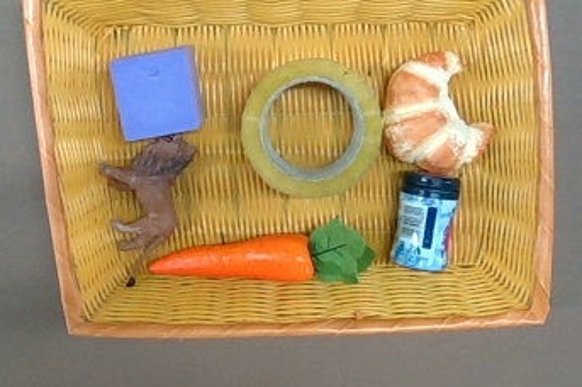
Query: Could a hand that only just wraps around the tape manage to wrap around the yellow tray near <372, 16>?
Result: no
Query: True or false: the yellow tray near <372, 16> is not smaller than the tape in real life?
Result: true
